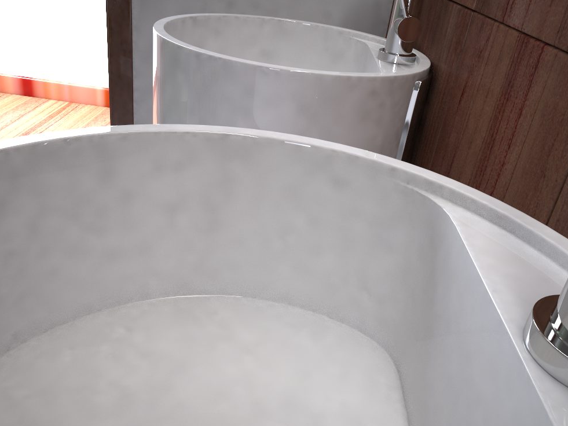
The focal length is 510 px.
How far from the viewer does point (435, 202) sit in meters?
0.35

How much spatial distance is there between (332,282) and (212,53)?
337 millimetres

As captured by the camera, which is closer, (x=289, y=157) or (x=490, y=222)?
(x=490, y=222)

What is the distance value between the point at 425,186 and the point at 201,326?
211 mm

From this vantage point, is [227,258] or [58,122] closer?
[227,258]

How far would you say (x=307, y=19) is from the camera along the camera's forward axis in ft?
3.96

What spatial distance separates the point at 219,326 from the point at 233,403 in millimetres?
80

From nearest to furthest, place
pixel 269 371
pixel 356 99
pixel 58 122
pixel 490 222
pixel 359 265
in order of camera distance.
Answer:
pixel 490 222 → pixel 269 371 → pixel 359 265 → pixel 356 99 → pixel 58 122

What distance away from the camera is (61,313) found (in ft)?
1.32

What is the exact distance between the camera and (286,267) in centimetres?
44

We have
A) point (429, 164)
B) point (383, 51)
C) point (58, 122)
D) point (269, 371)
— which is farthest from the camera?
point (58, 122)

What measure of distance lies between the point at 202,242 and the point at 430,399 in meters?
0.21

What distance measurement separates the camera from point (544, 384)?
0.21 m

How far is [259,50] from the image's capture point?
38.0 inches

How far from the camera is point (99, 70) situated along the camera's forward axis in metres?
2.89

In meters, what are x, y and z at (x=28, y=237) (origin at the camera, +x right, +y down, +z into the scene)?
(-0.18, 0.02, 0.35)

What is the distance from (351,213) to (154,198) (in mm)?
154

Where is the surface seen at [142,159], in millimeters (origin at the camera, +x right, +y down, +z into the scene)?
(-105, -40, 380)

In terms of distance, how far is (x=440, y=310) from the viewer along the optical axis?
0.33 metres

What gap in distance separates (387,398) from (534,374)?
18cm

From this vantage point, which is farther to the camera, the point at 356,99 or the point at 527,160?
the point at 356,99

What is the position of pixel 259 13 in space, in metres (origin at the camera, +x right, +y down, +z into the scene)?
(-0.06, -0.47, 1.21)

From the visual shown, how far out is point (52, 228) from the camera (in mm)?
364
